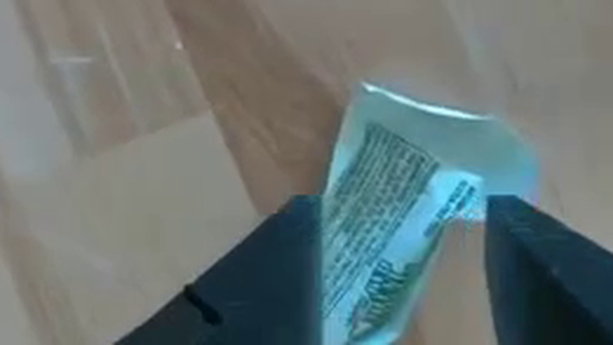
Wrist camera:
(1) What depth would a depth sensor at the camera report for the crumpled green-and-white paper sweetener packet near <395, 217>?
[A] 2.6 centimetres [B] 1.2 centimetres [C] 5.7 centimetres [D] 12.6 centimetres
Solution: D
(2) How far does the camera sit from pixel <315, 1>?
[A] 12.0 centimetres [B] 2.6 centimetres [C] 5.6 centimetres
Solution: A
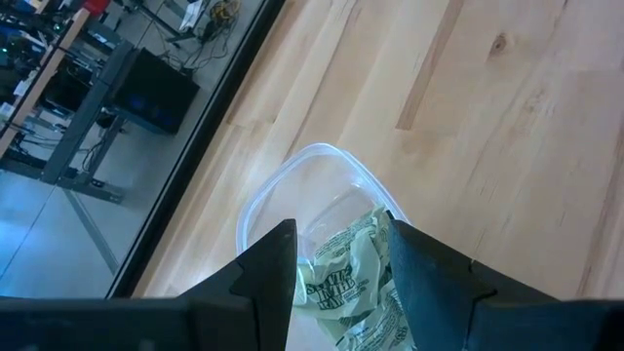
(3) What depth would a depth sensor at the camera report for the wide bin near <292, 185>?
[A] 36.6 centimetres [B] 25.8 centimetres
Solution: B
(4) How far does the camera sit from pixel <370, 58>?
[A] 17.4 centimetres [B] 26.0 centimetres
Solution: B
